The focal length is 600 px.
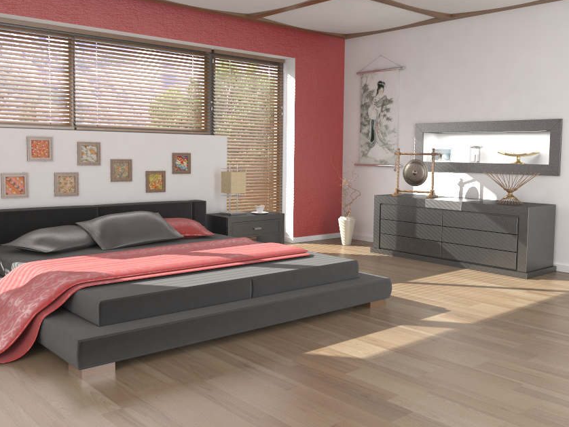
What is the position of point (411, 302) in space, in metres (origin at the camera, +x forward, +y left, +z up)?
(4.22, -0.89, -0.62)

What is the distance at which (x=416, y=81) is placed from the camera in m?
6.47

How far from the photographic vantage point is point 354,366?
2952 mm

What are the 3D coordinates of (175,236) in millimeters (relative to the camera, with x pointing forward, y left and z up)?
(4860, 874, -184)

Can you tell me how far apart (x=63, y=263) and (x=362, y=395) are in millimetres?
2115

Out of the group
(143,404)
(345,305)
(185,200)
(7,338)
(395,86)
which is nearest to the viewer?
(143,404)

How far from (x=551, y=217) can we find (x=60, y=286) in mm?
4125

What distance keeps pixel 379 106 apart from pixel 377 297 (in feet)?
11.0

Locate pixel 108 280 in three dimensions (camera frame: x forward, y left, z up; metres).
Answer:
(3.31, 0.96, -0.36)

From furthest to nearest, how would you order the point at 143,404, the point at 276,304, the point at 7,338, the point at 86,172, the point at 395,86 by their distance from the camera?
the point at 395,86 → the point at 86,172 → the point at 276,304 → the point at 7,338 → the point at 143,404

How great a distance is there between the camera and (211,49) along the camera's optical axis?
6.26 metres

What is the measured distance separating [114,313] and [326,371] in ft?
3.51

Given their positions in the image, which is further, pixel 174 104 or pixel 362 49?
pixel 362 49

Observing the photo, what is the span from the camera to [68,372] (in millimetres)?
2851

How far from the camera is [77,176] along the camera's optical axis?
16.8 ft

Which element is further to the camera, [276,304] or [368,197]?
[368,197]

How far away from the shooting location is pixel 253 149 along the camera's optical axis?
6769mm

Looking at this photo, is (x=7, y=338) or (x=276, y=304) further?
(x=276, y=304)

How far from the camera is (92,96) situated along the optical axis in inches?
217

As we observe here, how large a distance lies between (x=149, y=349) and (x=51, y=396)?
0.51 m

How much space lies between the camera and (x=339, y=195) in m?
7.40

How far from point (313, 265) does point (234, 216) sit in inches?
79.7

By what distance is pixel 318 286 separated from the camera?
386 cm
